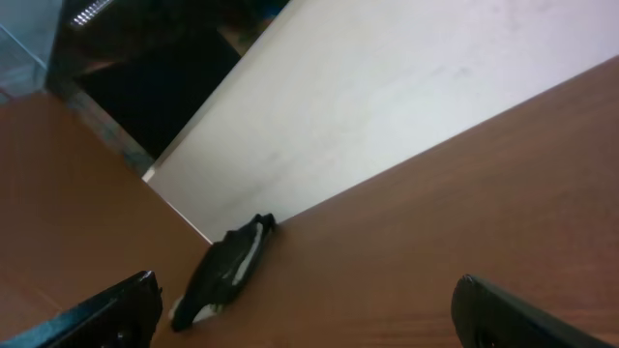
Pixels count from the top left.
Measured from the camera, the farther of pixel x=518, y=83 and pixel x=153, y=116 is pixel x=153, y=116.
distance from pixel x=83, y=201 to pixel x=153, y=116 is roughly 12 inches
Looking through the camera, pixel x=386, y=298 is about 15 inches away.
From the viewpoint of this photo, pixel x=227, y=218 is 40 inches away.
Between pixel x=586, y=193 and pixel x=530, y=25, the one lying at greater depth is pixel x=530, y=25.
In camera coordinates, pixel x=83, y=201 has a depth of 35 inches.
